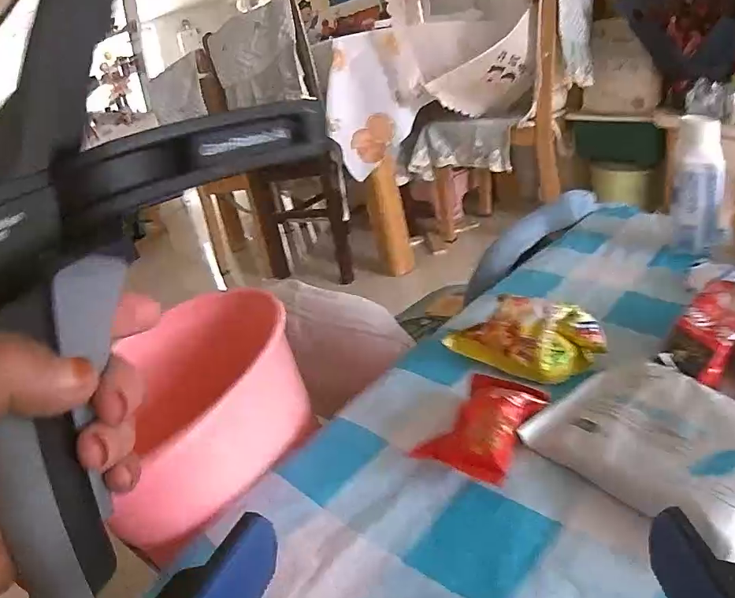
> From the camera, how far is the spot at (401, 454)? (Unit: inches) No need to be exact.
roughly 10 in
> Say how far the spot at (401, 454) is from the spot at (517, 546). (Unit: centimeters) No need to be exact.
roughly 9 cm
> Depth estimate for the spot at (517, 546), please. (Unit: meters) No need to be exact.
roughly 0.19 m
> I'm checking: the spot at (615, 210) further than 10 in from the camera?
yes
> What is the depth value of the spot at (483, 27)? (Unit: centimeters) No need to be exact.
roughly 134 cm
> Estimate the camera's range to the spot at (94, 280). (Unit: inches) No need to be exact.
roughly 6 in
